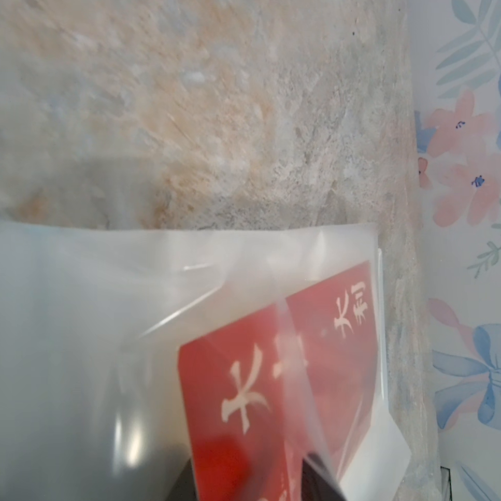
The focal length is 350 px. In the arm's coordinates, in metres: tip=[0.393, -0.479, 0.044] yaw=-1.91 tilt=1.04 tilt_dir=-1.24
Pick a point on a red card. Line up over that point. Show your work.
Red card: at (247, 476)
Going straight down, the gripper lands at: (242, 461)
Gap right in the image ≈ 0.002 m
Gap up in the image ≈ -0.005 m
Image right, in the arm's axes = (cos(yaw), sin(yaw)) = (cos(-1.91), sin(-1.91)) = (-0.333, -0.943)
Image up, in the arm's axes = (-sin(yaw), cos(yaw)) = (0.943, -0.333)
Move = gap right * image right + gap up * image up = 0.002 * (-0.333, -0.943) + (-0.005) * (0.943, -0.333) = (-0.005, 0.000) m
Target = tip + move = (0.393, -0.479) + (-0.005, 0.000) = (0.388, -0.479) m
Distance to move = sqrt((-0.005)^2 + 0.000^2) = 0.005 m
Lined up before the move (within 0.02 m)? 0.005 < 0.02, so yes
